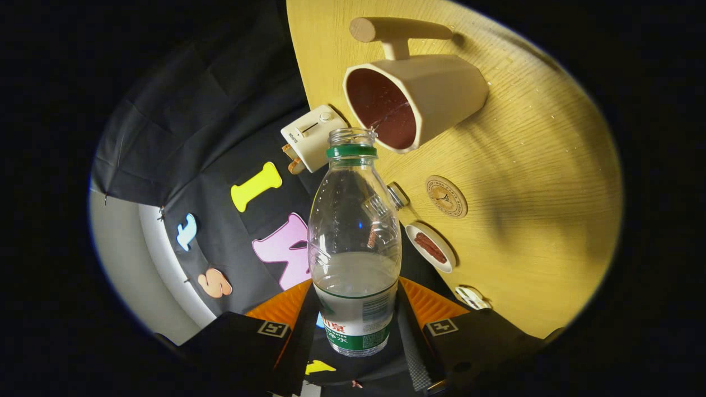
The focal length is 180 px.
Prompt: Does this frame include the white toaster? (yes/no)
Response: yes

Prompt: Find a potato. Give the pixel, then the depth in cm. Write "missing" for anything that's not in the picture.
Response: missing

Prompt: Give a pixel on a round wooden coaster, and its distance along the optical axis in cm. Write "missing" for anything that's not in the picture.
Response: (446,196), 28.9 cm

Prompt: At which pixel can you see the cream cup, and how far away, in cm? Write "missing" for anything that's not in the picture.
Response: (438,94), 8.6 cm

